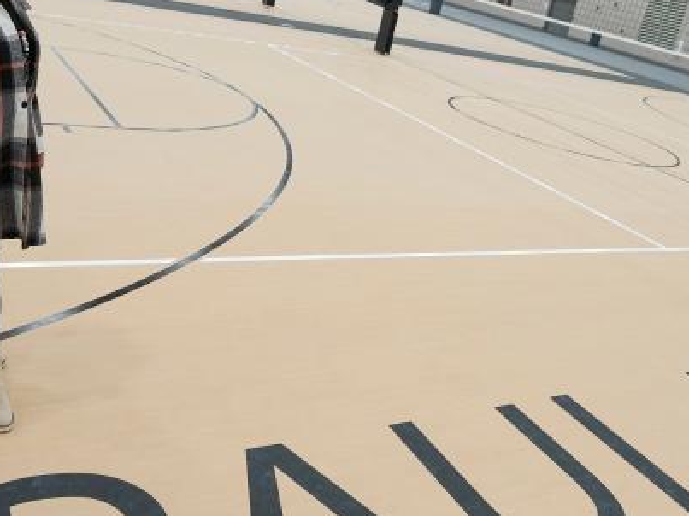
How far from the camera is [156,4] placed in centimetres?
1389

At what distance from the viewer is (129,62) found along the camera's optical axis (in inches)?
344

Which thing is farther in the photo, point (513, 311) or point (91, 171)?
point (91, 171)

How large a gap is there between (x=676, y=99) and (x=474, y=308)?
1543cm

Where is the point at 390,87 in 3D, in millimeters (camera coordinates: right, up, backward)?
(676, 2335, -10371)

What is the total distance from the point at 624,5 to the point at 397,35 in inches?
674

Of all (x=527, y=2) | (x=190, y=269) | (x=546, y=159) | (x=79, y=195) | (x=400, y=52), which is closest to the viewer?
(x=190, y=269)

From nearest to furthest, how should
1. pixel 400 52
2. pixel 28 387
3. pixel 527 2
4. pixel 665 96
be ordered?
1. pixel 28 387
2. pixel 400 52
3. pixel 665 96
4. pixel 527 2

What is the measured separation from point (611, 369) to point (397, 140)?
4.37m

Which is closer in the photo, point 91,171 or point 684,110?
point 91,171

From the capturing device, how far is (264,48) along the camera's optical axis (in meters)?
11.6

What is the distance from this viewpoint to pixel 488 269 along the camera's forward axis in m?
4.66

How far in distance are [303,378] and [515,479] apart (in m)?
0.97

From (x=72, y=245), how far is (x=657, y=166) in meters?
7.35

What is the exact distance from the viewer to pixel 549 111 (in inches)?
439

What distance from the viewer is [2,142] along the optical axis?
7.71 ft

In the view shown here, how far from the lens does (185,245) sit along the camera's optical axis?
4244mm

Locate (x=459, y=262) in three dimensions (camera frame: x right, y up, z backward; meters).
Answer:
(0.75, -0.04, -4.69)

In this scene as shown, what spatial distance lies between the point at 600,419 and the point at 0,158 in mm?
2533

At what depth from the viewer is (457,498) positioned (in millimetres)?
2507

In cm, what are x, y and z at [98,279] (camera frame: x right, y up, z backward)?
(-119, -12, -370)

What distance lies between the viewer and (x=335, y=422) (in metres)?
2.81

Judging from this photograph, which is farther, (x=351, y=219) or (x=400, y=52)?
(x=400, y=52)
